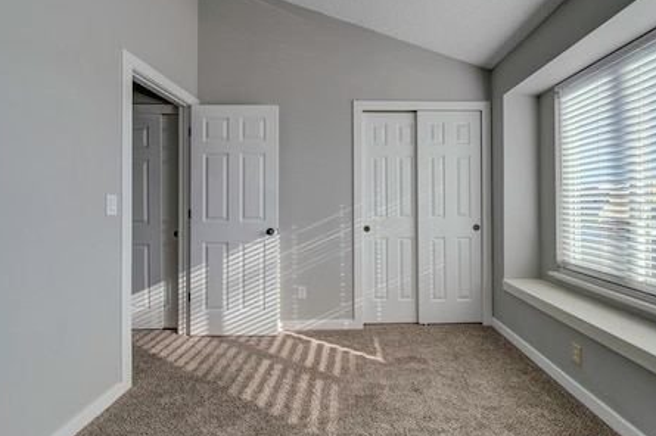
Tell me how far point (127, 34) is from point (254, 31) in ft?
4.23

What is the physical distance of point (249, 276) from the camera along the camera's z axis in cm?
337

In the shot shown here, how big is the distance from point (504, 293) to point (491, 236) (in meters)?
0.53

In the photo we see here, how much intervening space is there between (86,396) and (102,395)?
12 cm

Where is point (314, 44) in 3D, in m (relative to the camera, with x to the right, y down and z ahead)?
(-0.10, -1.56, 3.37)

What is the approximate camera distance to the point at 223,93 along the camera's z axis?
344 centimetres

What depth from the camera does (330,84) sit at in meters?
3.39

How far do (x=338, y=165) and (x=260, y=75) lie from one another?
1.06m

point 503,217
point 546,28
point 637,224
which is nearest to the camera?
point 637,224

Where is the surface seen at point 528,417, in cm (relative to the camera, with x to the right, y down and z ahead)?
(105, 104, 195)

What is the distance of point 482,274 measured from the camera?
342 cm

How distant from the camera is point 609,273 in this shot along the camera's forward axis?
2.22 m

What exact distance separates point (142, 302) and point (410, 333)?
2.38m

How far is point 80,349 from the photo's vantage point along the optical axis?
82.1 inches

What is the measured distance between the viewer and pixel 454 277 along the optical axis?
11.3ft

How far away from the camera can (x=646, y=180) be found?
6.23 ft

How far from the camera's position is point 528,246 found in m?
3.07

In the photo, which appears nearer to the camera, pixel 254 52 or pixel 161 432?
pixel 161 432

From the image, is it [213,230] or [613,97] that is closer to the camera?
[613,97]

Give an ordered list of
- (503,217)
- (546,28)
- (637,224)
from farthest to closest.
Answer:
(503,217)
(546,28)
(637,224)

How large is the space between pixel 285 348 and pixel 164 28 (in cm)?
254

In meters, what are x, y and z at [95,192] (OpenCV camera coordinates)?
(-1.22, -0.15, 2.15)
